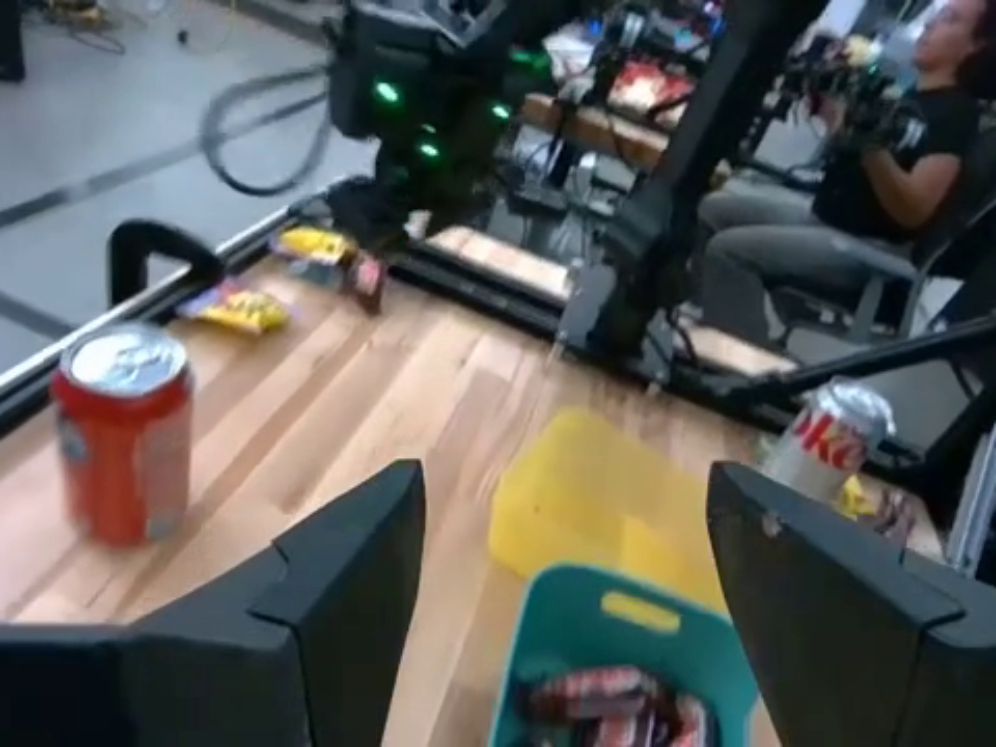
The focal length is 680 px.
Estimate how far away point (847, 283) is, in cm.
179.3
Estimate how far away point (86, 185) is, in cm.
233.8
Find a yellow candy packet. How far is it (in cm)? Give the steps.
Position in the image: (243, 310)
Endpoints: (199, 296), (285, 319)
Size in pixels = √((285 - 199)² + (319 - 296)²) = 89 px
True size ≈ 7.6 cm
Distance from the camera = focal length × true size / size in pixels = 680 × 7.6 / 89 = 58.1 cm
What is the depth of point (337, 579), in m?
0.067
